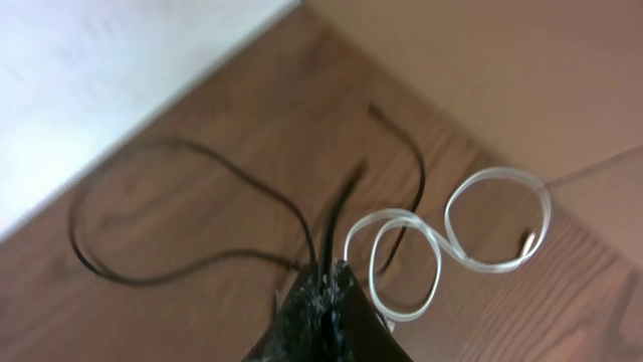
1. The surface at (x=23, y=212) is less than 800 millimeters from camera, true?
yes
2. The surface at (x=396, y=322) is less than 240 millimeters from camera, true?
no
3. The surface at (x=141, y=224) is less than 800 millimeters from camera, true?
yes
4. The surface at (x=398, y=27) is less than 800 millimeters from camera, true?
yes
